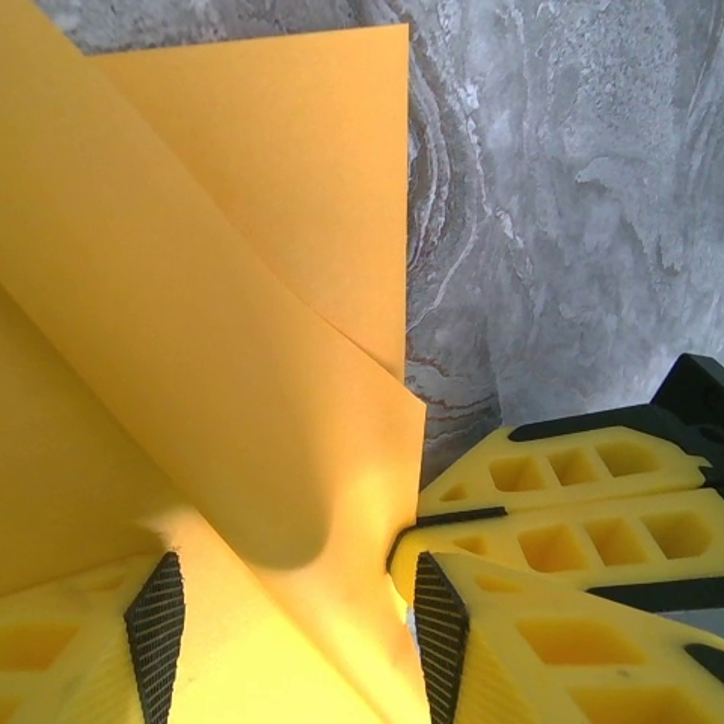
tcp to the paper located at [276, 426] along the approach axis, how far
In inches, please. 0.3 in forward.
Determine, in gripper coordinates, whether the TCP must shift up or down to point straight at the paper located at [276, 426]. Up.
